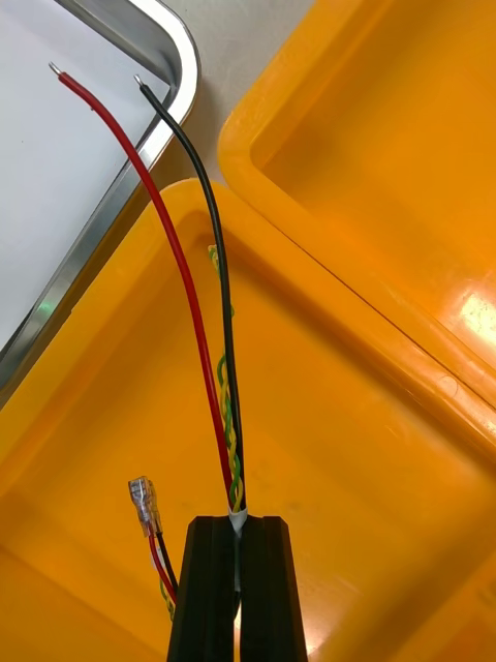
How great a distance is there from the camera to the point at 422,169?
25.2cm

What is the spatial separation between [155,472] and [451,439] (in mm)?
205

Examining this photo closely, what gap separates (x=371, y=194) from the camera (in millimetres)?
254

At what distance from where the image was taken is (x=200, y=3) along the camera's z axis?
0.239 meters

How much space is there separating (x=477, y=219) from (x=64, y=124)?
265mm

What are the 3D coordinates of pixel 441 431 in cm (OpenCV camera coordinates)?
(13.9, 6.9, 27.8)

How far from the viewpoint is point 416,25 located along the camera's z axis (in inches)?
9.44

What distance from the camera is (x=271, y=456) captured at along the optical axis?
27.9 cm

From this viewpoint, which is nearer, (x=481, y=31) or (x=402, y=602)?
(x=481, y=31)

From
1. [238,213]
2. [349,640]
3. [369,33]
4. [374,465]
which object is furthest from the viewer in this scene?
[349,640]

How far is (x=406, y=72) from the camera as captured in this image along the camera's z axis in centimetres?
24.4

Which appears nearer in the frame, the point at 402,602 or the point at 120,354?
the point at 120,354

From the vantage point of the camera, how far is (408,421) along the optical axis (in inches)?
10.90

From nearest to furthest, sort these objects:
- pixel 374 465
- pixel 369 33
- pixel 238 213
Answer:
1. pixel 238 213
2. pixel 369 33
3. pixel 374 465

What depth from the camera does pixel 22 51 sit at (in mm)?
242

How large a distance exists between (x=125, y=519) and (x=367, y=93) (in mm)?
322

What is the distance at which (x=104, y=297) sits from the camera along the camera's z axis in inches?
7.73

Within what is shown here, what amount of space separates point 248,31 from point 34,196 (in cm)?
16.5

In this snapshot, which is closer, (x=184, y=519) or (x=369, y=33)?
(x=369, y=33)

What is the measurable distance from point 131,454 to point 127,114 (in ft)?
0.720

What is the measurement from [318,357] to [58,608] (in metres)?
0.254

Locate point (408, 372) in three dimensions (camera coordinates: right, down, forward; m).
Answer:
(0.085, 0.021, 0.205)

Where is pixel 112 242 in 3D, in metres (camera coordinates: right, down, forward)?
(-0.080, -0.056, 0.257)
